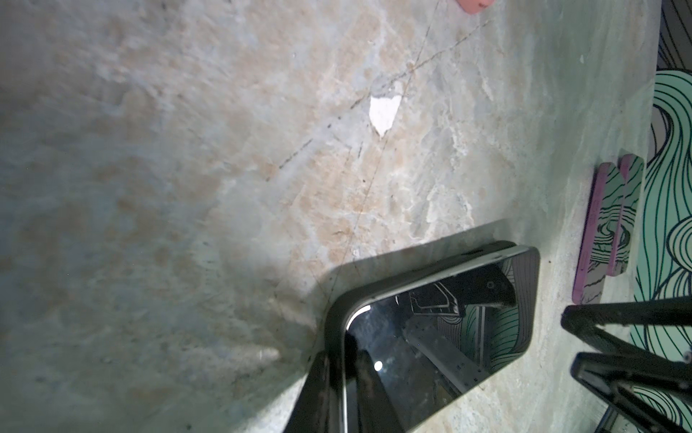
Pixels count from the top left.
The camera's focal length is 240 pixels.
1. Which lies at a shorter distance from the camera: pixel [447, 277] or pixel [464, 203]?
pixel [447, 277]
2. What is the distance between the camera and pixel [78, 401], in cm? Number only.
6.3
3. Pixel [544, 53] vs pixel [260, 189], which is nearer the lens?
pixel [260, 189]
4. How far is pixel [279, 26] from me, looking through this camera, in cm? Number only.
8.2
